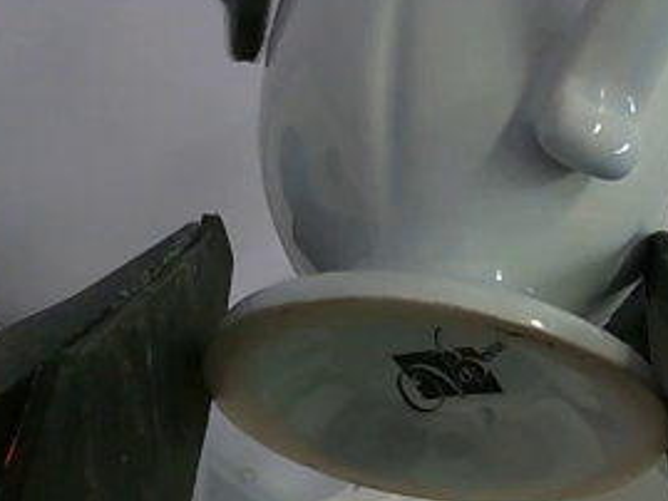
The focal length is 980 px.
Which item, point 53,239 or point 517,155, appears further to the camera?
point 53,239

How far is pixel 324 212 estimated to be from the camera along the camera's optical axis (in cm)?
13.9

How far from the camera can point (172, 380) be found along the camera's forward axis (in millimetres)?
126

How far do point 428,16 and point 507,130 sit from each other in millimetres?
19

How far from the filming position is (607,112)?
11.6 centimetres

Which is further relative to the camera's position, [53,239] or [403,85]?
[53,239]

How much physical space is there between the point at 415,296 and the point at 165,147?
57.4 centimetres

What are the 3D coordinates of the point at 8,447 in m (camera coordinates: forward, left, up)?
(0.085, 0.026, -0.016)

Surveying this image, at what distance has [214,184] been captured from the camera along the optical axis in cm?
68.8

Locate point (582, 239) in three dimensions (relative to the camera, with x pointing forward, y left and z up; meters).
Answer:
(0.128, -0.033, 0.001)

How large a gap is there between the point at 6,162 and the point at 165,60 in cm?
12.4

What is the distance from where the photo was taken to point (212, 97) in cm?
65.4

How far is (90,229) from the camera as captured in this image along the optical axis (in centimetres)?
69.6

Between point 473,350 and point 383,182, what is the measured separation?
2.6 cm

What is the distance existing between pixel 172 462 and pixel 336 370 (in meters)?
0.023

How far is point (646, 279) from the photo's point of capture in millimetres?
146

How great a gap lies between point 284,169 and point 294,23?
23mm

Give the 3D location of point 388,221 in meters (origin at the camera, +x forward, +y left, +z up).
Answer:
(0.131, -0.008, 0.004)

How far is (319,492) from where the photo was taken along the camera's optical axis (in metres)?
0.845

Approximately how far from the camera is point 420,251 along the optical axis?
0.422ft
